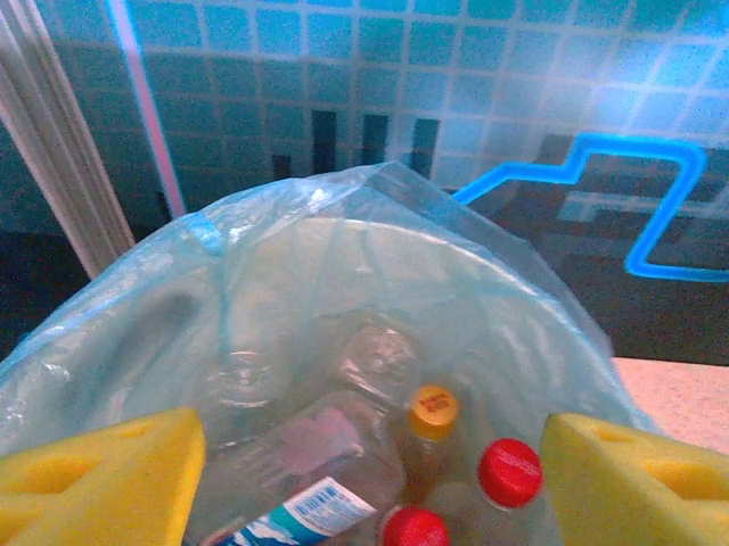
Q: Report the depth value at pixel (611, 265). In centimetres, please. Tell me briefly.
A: The distance between the lens and pixel (611, 265) is 46.3 centimetres.
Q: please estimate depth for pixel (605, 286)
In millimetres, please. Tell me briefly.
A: Measured from the camera, pixel (605, 286) is 484 millimetres away.
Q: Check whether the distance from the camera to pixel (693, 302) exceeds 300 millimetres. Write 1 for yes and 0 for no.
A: 1
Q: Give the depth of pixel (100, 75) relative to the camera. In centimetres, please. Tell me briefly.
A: In camera coordinates, pixel (100, 75) has a depth of 35.1 centimetres.
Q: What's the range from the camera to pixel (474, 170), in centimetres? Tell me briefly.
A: Pixel (474, 170) appears at a camera distance of 39.5 centimetres.
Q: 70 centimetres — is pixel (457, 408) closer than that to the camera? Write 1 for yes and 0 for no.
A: 1
